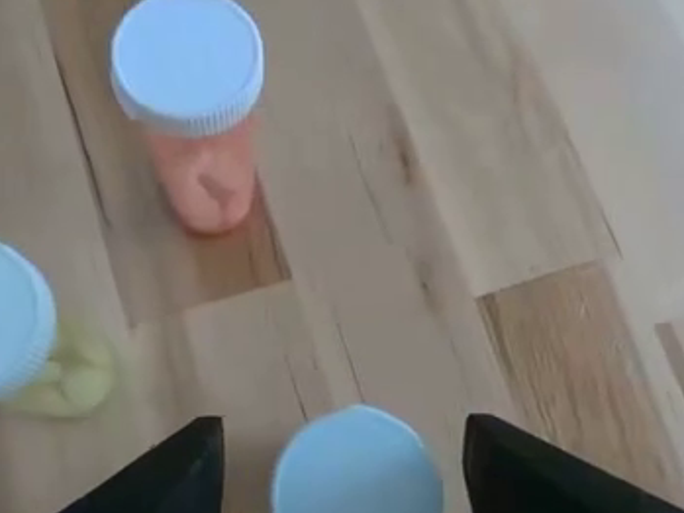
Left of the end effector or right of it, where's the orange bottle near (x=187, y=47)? left
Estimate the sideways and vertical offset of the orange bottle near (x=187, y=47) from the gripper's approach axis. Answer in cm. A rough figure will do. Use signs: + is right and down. (-3, -6)
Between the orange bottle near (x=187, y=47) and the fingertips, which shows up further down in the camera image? the fingertips
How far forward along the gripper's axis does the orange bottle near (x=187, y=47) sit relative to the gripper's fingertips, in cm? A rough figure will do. 2
